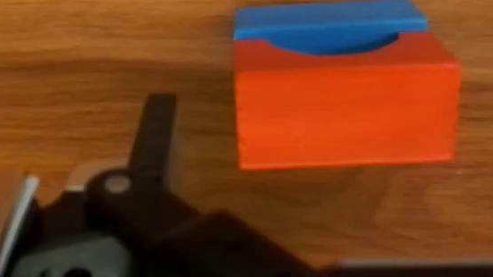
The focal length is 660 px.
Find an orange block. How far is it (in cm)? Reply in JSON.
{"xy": [347, 112], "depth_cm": 18.0}
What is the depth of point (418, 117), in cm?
17.9
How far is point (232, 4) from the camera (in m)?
0.231
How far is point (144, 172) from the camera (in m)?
0.120
